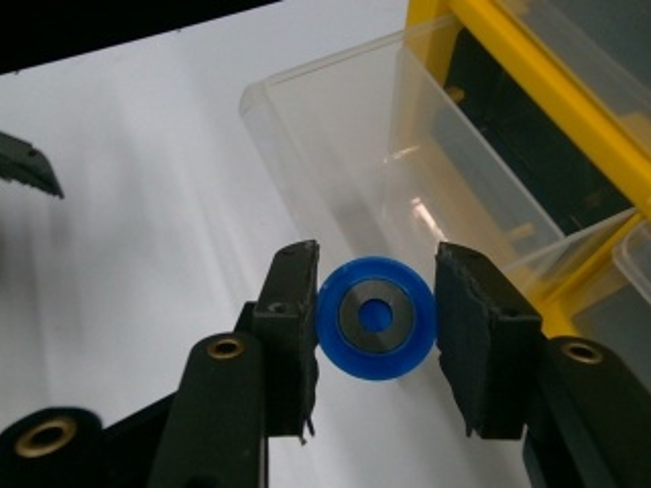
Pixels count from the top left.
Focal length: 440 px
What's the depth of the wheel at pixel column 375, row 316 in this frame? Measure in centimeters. 8.7
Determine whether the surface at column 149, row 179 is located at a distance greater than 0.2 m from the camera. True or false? True
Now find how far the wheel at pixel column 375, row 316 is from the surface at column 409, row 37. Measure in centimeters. 16.1
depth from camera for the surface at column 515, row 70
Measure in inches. 6.8
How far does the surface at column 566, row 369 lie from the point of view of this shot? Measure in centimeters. 6.1
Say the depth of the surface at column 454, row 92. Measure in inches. 9.8
